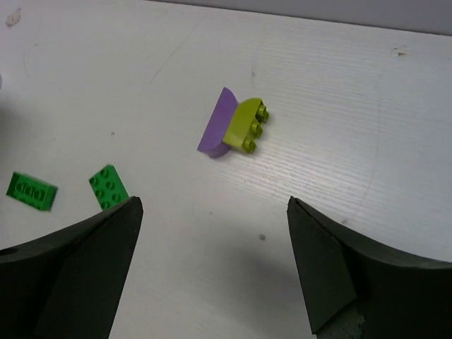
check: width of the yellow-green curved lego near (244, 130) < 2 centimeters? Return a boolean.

false

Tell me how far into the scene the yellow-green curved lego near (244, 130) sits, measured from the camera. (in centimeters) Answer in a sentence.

Relative to the camera, the yellow-green curved lego near (244, 130) sits at a depth of 24.4 centimeters.

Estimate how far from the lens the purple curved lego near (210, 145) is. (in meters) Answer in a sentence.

Looking through the camera, the purple curved lego near (210, 145) is about 0.252 meters away.

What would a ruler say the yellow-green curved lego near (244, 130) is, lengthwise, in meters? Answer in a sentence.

End to end, the yellow-green curved lego near (244, 130) spans about 0.047 meters.

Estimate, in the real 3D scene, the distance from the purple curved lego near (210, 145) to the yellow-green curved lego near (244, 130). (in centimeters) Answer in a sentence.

Between the purple curved lego near (210, 145) and the yellow-green curved lego near (244, 130), the distance is 3.3 centimeters.

